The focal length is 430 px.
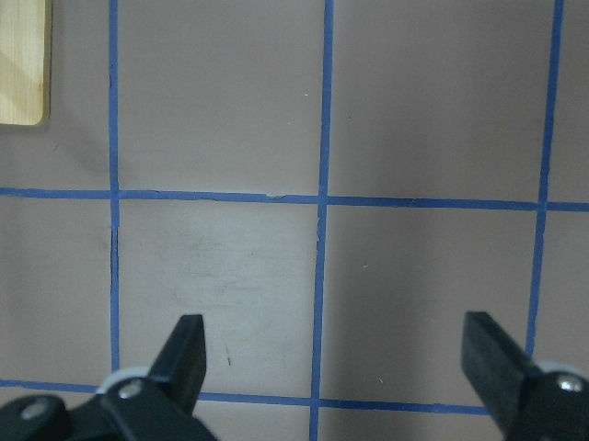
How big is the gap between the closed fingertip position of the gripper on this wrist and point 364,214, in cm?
32.7

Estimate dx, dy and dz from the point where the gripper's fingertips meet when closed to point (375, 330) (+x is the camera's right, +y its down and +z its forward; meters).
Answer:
(0.071, 0.088, 0.329)

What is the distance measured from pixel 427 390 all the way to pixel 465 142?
0.282 metres

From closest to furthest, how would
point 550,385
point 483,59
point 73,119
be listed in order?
1. point 550,385
2. point 483,59
3. point 73,119

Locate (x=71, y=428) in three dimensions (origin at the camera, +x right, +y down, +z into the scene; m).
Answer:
(-0.051, 0.047, 0.095)

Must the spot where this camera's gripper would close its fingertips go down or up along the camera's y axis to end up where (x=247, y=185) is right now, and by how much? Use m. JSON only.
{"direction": "up", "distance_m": 0.077}

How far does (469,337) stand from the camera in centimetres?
13.8

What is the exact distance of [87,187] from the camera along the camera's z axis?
0.493m

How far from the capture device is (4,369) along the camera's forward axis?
1.701ft

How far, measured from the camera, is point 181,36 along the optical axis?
1.548ft

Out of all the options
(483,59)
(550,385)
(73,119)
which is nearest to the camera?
(550,385)

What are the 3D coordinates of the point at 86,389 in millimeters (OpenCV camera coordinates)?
(-259, 204, 515)

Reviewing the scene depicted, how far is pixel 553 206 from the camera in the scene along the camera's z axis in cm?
46.6

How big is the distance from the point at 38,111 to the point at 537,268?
0.579 metres

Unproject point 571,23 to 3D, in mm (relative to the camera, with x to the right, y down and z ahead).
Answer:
(282, -206, 448)

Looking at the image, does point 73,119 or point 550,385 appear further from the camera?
point 73,119

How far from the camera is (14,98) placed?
479 mm

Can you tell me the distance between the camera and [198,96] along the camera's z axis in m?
0.476

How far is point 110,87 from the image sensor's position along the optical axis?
0.481m

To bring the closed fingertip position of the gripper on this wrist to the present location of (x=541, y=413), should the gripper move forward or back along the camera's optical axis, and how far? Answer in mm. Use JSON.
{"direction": "back", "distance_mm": 73}

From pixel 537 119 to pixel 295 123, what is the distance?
259 mm

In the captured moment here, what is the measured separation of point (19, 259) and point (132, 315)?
0.487ft

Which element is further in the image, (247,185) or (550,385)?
(247,185)

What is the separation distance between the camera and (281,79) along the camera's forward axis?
470mm

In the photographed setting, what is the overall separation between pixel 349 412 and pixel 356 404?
1.3cm

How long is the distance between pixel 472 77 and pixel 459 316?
0.858 ft
